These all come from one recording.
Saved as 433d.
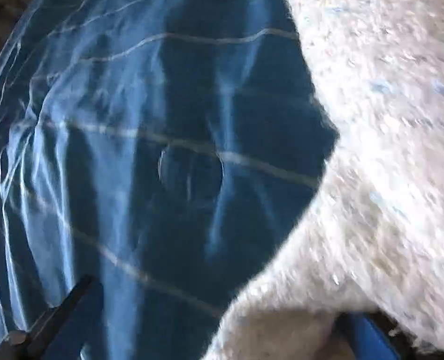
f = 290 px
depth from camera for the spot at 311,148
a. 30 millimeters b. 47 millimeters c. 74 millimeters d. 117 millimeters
d
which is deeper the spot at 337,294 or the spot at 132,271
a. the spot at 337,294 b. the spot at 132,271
b
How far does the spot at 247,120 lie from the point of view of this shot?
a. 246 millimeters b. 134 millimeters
b
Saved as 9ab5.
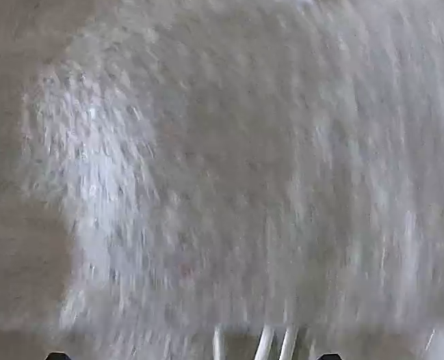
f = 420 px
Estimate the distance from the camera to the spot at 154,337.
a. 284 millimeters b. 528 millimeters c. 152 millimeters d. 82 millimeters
c
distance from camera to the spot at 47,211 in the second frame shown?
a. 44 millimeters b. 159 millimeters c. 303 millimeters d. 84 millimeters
b
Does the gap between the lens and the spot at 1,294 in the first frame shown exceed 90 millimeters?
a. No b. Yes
b
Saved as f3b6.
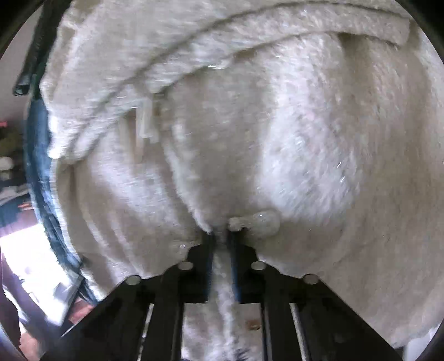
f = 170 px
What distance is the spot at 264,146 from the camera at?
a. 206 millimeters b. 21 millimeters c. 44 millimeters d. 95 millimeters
d
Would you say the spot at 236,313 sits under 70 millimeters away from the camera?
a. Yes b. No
b
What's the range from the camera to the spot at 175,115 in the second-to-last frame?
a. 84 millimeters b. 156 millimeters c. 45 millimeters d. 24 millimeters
b
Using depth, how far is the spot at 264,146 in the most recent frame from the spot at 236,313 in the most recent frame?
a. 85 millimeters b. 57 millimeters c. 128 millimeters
c
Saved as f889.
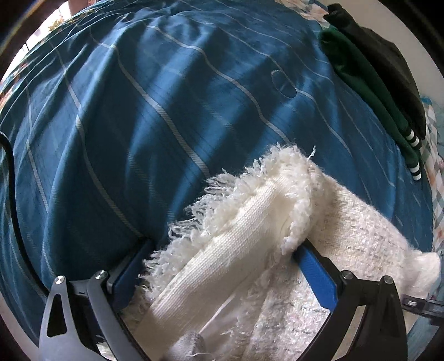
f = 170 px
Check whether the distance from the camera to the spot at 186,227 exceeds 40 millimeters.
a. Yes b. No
a
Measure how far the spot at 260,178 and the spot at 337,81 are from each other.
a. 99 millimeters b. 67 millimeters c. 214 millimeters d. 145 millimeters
c
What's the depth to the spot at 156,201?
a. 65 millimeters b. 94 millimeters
b
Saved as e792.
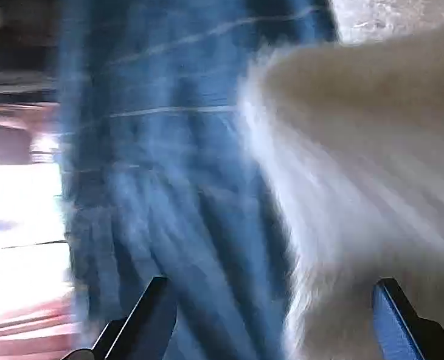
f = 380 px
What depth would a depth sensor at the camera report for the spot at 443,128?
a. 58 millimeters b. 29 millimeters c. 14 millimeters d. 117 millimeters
d
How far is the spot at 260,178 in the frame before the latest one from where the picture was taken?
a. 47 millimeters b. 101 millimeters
b
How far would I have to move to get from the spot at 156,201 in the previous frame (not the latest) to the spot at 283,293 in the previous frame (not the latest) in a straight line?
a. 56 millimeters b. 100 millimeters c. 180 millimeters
b
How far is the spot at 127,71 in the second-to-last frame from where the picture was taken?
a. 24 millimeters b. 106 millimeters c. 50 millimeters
b
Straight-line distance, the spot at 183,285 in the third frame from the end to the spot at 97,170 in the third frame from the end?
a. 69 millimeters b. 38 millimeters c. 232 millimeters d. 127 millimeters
d
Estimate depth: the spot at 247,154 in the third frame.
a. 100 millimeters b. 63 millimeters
a
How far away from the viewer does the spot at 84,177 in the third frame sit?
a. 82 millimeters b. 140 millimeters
b
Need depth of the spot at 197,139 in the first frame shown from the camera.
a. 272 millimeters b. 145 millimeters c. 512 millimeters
b
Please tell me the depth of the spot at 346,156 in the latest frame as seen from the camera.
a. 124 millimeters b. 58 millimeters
a
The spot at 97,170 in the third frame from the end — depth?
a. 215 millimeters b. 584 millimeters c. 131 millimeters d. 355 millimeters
c
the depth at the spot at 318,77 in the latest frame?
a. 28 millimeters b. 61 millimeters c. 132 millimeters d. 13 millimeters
c
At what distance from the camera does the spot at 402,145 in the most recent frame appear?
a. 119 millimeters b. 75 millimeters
a
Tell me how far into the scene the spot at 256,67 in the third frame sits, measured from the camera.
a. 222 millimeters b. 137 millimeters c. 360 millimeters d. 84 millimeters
d
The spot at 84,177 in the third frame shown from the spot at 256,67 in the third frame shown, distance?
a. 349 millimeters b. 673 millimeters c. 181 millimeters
c
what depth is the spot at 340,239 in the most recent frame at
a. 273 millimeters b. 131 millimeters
b
